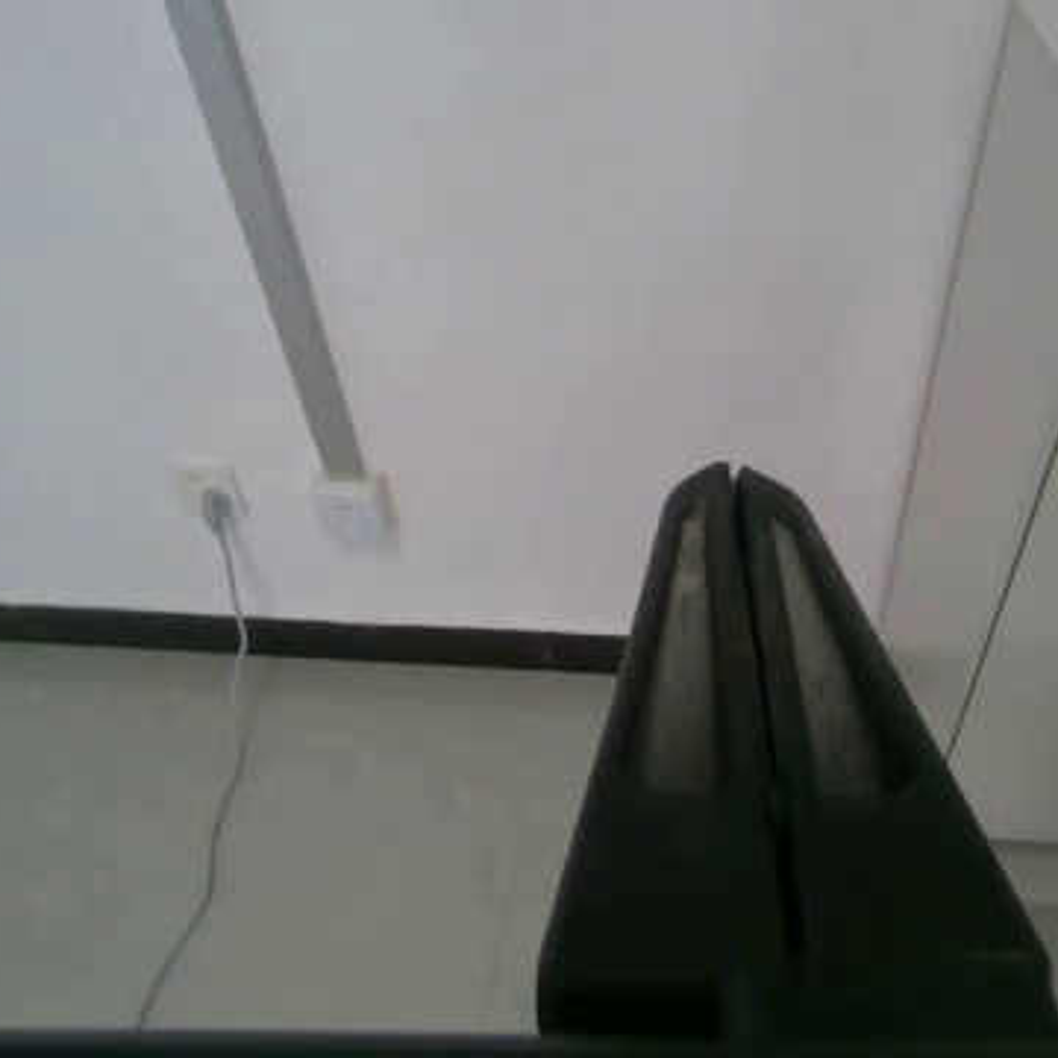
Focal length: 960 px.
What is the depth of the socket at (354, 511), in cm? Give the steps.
Actual span ~ 7.1 cm
Edge pixels: (315, 511), (392, 511)
Span in the image = 392 - 315 = 77 px
Distance from the camera = focal length * actual span / span in the image = 960 * 7.1 / 77 = 88.5 cm
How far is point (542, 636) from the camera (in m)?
1.026
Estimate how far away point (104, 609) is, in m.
1.045
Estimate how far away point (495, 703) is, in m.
1.035
